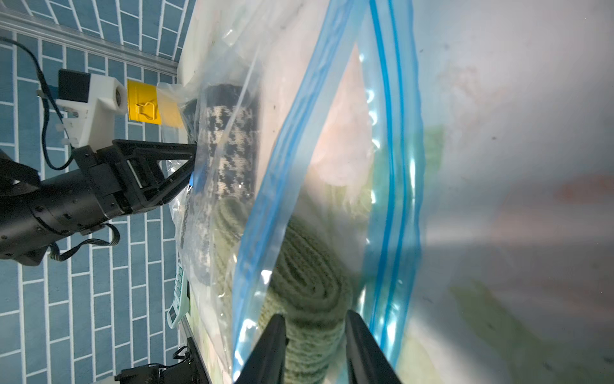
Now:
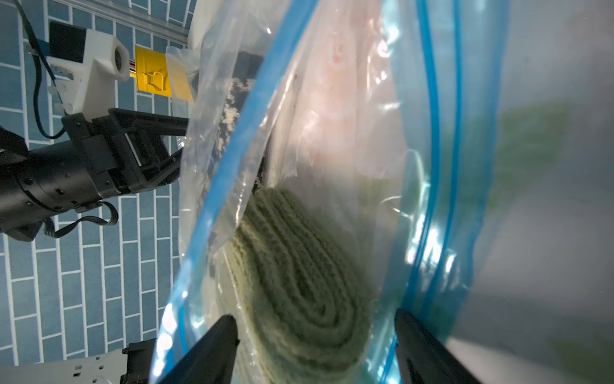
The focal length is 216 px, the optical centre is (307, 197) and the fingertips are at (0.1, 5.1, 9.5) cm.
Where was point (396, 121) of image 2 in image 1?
[349, 141]
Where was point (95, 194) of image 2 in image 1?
[101, 216]
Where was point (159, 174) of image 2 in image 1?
[158, 194]
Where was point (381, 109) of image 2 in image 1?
[339, 132]
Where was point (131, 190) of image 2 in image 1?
[133, 210]
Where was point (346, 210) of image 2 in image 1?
[317, 213]
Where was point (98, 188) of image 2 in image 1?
[105, 209]
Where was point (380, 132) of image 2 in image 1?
[337, 149]
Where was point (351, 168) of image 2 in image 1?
[318, 179]
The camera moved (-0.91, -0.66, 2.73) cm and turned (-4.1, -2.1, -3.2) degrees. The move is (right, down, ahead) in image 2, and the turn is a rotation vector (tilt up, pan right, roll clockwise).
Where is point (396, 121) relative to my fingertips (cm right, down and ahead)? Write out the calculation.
In image 1: (349, 141)
Lens distortion: small
Corrected for the turn = (349, 141) rotated by (4.1, 2.1, 3.2) degrees = (362, 126)
Shift in x = 362 - 396 = -34 px
Pixels from centre = 362 - 307 = 55 px
Depth = (focal length * move right - pixels from centre * move ahead) / shift = (216 * (-0.91) - 55 * 2.73) / (-34) = (-196.56 - 150.15) / (-34) = -346.71 / (-34) = 10.2 cm
Right of the camera ~ 4.2 cm
Down from the camera ~ -3.3 cm
Offset = (right, down, depth) - fingertips = (4.2, -3.3, 10.2) - (0.1, 5.1, 9.5) = (4.1, -8.4, 0.7) cm
Between the fingers? no
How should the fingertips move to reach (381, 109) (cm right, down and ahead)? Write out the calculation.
In image 1: (339, 132)
Lens distortion: small
Corrected for the turn = (339, 132) rotated by (4.1, 2.1, 3.2) degrees = (352, 116)
Shift in x = 352 - 381 = -29 px
Pixels from centre = 352 - 307 = 45 px
Depth = (focal length * move right - pixels from centre * move ahead) / shift = (216 * (-0.91) - 45 * 2.73) / (-29) = (-196.56 - 122.85) / (-29) = -319.41 / (-29) = 11.0 cm
Right of the camera ~ 3.8 cm
Down from the camera ~ -4.2 cm
Offset = (right, down, depth) - fingertips = (3.8, -4.2, 11.0) - (0.1, 5.1, 9.5) = (3.7, -9.3, 1.5) cm
Between the fingers? no
